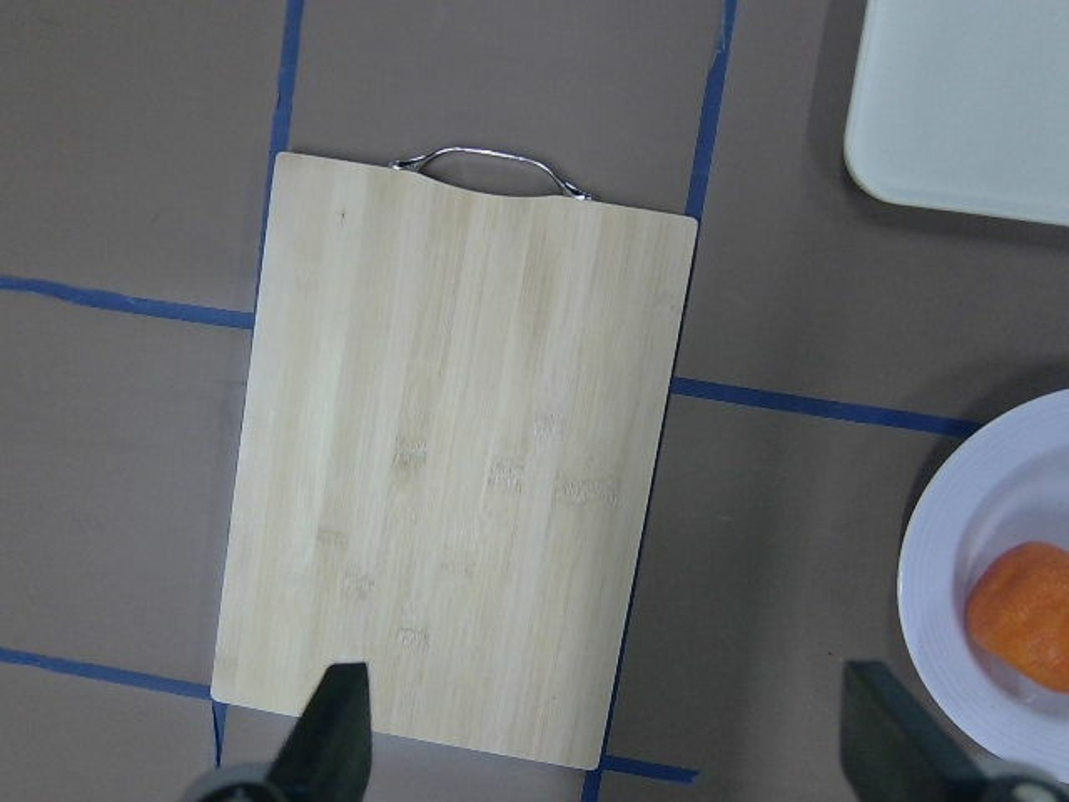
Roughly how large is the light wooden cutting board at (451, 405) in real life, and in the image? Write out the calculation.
Physical size: about 32.8 cm
Endpoints: (396, 735), (486, 196)
Size in the image = sqrt((486 - 396)^2 + (735 - 196)^2) = 546 px
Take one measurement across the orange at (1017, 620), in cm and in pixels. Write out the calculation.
Physical size: about 6.7 cm
Endpoints: (1017, 547), (1017, 669)
Size in the image = 669 - 547 = 122 px
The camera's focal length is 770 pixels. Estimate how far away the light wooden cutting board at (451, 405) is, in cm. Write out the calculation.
Distance = focal length * physical size / size in the image = 770 * 32.8 / 546 = 46.3 cm
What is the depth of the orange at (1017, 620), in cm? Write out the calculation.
Distance = focal length * physical size / size in the image = 770 * 6.7 / 122 = 42.3 cm
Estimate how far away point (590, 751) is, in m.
0.472
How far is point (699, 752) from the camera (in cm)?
47.8
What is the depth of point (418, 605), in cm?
46.7
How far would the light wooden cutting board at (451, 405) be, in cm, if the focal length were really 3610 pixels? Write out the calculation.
Distance = focal length * physical size / size in the image = 3610 * 32.8 / 546 = 216.9 cm
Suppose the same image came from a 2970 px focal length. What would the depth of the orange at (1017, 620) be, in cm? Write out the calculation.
Distance = focal length * physical size / size in the image = 2970 * 6.7 / 122 = 163.1 cm
